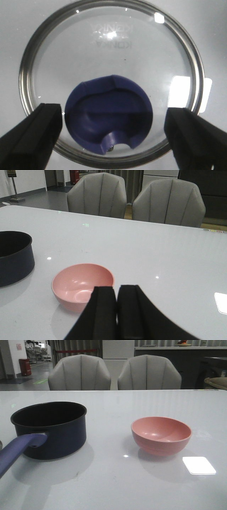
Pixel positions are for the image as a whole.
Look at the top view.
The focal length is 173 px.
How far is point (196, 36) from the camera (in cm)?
16.2
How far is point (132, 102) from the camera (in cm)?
11.9
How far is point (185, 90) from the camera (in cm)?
17.4
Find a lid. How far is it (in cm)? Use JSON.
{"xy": [109, 81], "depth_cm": 11.3}
